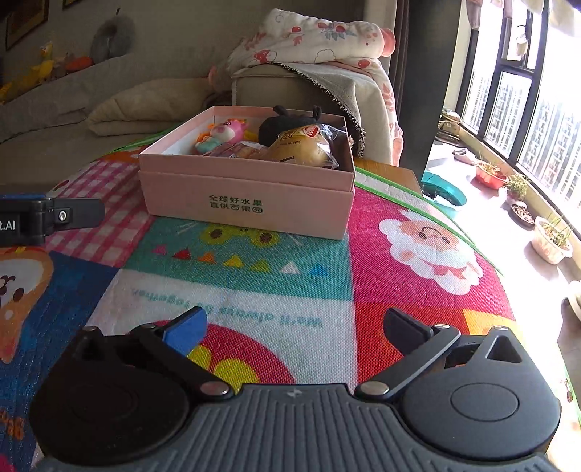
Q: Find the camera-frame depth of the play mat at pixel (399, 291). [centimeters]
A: about 21 cm
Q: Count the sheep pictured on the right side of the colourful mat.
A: There is one sheep.
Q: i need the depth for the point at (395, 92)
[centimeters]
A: about 70 cm
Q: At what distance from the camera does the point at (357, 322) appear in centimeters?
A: about 18 cm
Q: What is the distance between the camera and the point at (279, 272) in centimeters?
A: about 21 cm
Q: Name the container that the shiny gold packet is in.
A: the pink box
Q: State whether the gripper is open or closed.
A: The gripper is open.
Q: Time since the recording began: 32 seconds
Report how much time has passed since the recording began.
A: 32 seconds have passed since the recording began.
